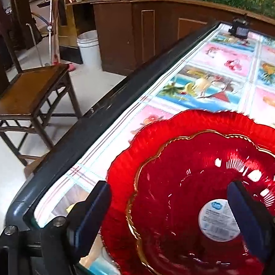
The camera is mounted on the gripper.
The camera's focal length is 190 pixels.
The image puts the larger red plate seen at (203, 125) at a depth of 19.1 cm.
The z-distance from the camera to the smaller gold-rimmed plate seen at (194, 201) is 16.7 cm.
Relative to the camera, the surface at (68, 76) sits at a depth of 102.9 cm.
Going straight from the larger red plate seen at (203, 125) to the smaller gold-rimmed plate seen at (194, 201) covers 8.0 cm.
